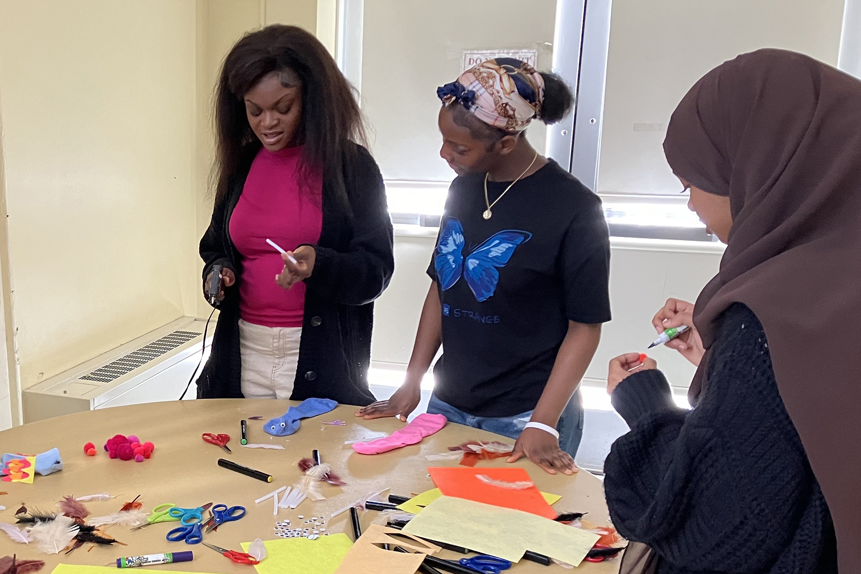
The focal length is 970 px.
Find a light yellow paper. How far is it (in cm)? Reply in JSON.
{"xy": [498, 531], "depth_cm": 168.3}
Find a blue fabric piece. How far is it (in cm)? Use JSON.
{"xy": [298, 414], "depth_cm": 210.2}
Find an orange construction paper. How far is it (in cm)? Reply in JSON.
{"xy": [492, 492], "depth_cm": 181.4}
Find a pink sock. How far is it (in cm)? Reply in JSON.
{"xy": [404, 435], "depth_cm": 202.2}
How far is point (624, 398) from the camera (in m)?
1.55
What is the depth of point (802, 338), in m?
1.29
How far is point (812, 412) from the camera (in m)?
1.28
